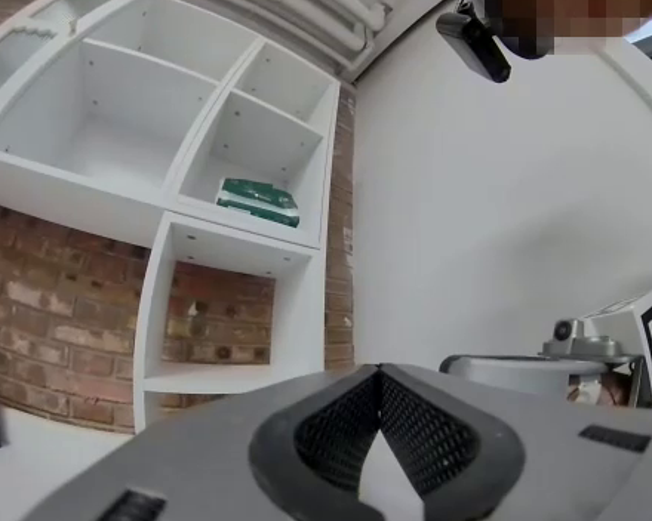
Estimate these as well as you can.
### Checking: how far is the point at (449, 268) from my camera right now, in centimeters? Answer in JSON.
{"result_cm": 55.4}

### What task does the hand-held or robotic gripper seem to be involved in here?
Picking or placing items on shelves

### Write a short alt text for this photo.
Gripper's view of white shelving against brick

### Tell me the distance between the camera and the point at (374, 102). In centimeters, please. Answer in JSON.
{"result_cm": 108.8}

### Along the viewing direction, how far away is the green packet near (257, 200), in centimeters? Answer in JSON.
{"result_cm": 43.9}

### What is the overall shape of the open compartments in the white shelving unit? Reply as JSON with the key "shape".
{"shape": "rectangular"}

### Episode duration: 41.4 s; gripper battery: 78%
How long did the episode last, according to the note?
The episode lasted 41.4 seconds.

